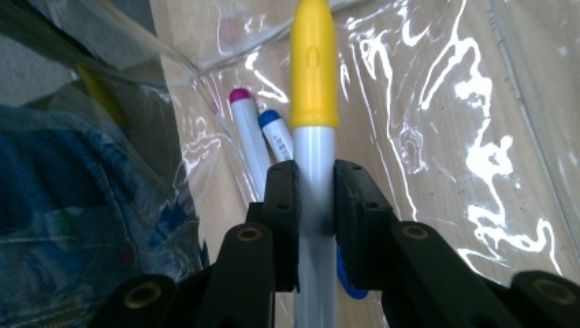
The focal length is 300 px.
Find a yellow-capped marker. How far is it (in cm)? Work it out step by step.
Position in the image: (313, 103)
Edge pixels: (290, 64), (335, 64)
Size in pixels = 335 - 290 = 45 px
Physical size ≈ 1.8 cm
Distance from the camera = focal length * physical size / size in pixels = 300 * 1.8 / 45 = 12.0 cm
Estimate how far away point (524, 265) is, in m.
0.190
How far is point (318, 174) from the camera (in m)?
0.107
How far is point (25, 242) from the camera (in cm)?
17.8
